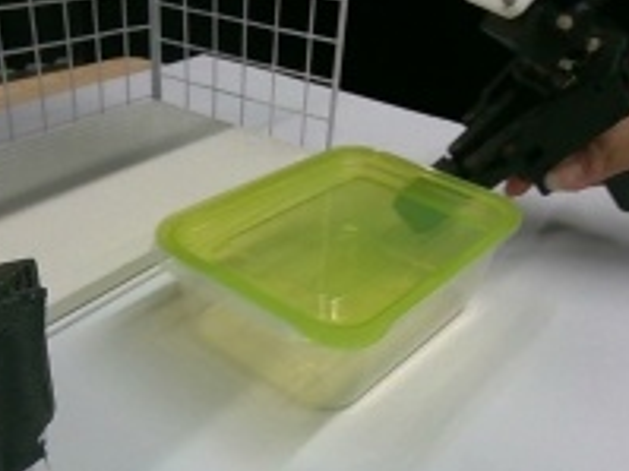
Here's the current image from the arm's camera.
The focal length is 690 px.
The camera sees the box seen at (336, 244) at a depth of 32.4 centimetres.
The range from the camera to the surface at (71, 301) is 29.8 centimetres.
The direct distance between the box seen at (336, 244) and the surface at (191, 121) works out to 21.6 centimetres.
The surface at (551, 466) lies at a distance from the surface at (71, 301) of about 20.8 centimetres.
